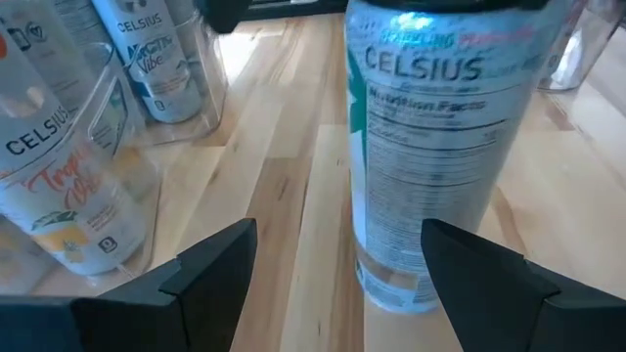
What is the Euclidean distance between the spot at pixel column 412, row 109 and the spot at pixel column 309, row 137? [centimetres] 22 centimeters
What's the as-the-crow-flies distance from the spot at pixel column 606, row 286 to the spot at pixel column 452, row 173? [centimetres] 15 centimeters
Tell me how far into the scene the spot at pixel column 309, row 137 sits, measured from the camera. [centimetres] 30 centimeters
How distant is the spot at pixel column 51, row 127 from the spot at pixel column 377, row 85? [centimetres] 16 centimeters
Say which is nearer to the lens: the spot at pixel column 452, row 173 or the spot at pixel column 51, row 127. The spot at pixel column 452, row 173
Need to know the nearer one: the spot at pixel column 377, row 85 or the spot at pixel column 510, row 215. The spot at pixel column 377, row 85
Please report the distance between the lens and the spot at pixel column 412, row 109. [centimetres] 8 centimeters
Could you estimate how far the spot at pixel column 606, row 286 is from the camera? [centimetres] 17 centimeters
